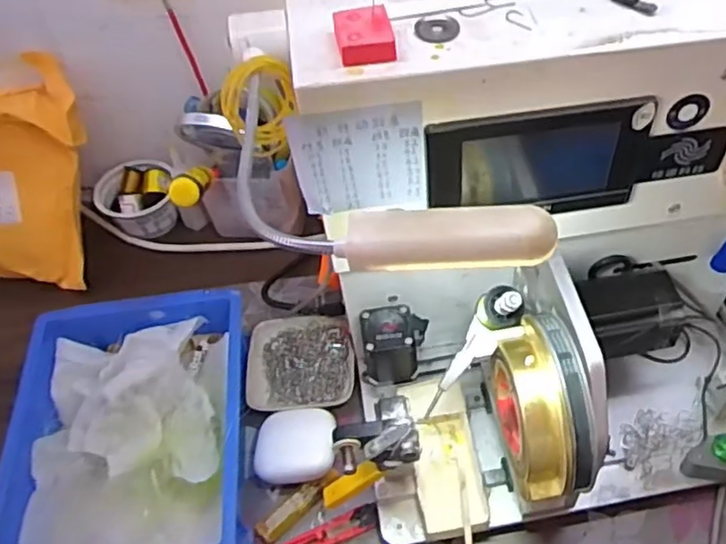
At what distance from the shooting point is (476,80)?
1.163ft

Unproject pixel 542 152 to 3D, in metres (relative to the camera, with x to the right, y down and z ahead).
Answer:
(0.194, -0.129, 0.702)

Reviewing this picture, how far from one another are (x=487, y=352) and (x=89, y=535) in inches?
14.50

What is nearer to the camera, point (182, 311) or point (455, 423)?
point (455, 423)

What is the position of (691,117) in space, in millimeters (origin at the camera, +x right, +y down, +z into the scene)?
(202, -95, 388)

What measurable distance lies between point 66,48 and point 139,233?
201 millimetres

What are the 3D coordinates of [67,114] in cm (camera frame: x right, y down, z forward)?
(-29.6, -15.9, 72.2)

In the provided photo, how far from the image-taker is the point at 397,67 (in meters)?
0.354

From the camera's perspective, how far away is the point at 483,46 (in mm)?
361

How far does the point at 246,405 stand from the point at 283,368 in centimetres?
5.5

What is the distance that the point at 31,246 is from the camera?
29.70 inches

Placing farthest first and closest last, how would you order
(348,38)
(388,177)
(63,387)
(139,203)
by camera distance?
(139,203), (63,387), (388,177), (348,38)

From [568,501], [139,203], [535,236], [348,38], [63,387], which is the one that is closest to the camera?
[535,236]

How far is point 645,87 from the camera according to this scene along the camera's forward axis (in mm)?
367

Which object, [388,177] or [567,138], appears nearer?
[388,177]

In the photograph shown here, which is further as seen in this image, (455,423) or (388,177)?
(455,423)

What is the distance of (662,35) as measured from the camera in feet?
1.155

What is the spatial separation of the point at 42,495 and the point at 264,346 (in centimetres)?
21.8

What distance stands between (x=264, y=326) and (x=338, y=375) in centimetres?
9.3

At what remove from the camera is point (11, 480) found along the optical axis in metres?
0.547

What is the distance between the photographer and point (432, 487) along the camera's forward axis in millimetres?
535

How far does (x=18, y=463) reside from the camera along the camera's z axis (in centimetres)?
55.6

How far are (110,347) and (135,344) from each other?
1.11 inches
